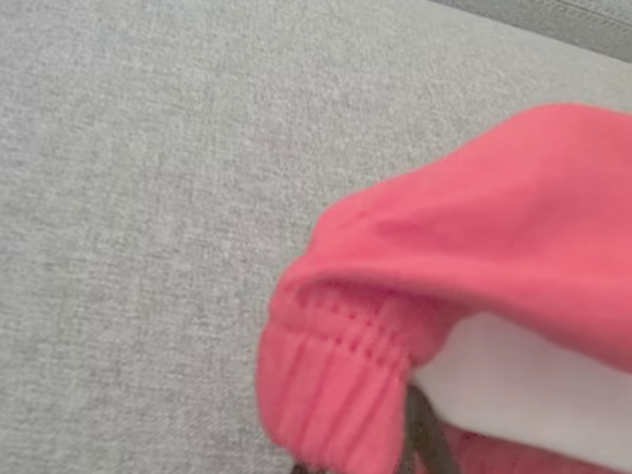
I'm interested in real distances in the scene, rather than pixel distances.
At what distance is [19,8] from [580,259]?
0.194 m

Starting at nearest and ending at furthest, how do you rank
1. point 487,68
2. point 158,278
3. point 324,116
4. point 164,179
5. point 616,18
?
point 158,278 < point 164,179 < point 324,116 < point 487,68 < point 616,18

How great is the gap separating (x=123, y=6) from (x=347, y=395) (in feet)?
0.668

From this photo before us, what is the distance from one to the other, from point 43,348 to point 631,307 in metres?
0.111

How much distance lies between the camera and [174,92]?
0.718ft

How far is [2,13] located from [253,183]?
0.095 m

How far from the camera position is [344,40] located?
278 mm

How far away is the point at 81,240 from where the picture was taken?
0.547ft

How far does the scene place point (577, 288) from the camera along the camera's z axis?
0.087 metres

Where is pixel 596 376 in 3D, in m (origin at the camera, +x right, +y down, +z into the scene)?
(0.040, 0.019, 0.097)

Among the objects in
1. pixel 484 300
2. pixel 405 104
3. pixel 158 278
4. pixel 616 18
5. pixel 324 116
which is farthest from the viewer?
pixel 616 18

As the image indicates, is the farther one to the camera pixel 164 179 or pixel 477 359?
pixel 164 179

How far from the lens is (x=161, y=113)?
209mm

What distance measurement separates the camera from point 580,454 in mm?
97

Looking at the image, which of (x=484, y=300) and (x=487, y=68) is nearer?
(x=484, y=300)

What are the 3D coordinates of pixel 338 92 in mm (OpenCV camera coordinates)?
(8, -47, 244)

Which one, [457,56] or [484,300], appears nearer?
[484,300]

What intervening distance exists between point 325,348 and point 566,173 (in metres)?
0.053

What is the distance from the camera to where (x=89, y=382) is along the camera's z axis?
0.141 m

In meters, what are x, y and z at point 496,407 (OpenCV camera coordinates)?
(0.026, 0.024, 0.097)

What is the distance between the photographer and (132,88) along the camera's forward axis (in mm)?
215

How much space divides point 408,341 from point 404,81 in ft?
0.627

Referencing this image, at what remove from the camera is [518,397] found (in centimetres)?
9.7
